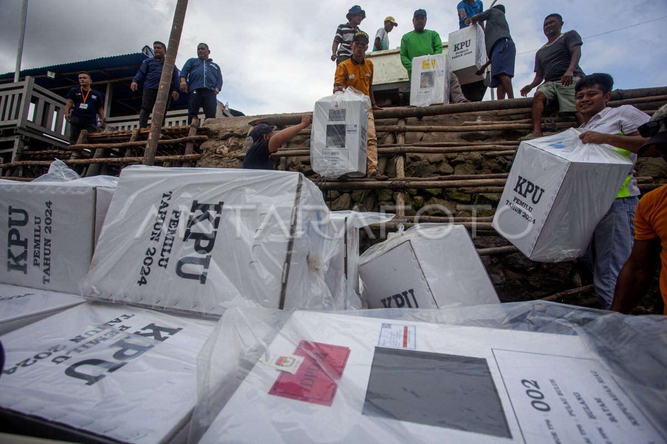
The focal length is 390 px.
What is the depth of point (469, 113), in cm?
415.6
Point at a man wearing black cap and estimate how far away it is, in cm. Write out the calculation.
Location: (363, 84)
Opposite edges: (352, 37), (376, 179)
Size in pixels = sqrt((376 - 352)^2 + (179 - 37)^2) = 144 px
Actual size: about 149.4 cm
Depth = focal length * actual size / size in pixels = 390 * 149.4 / 144 = 404.6 cm
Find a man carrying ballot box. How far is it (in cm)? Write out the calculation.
Location: (626, 199)
Opposite edges: (608, 74), (610, 304)
Size in pixels = sqrt((610 - 608)^2 + (304 - 74)^2) = 230 px
Actual size: about 132.8 cm
Depth = focal length * actual size / size in pixels = 390 * 132.8 / 230 = 225.2 cm
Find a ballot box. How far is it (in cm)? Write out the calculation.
Location: (558, 195)
Opposite edges: (516, 246), (601, 146)
Size in pixels = sqrt((601 - 516)^2 + (246 - 146)^2) = 131 px
Actual size: about 72.2 cm
Depth = focal length * actual size / size in pixels = 390 * 72.2 / 131 = 214.9 cm
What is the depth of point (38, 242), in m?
2.114
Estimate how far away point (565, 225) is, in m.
2.161
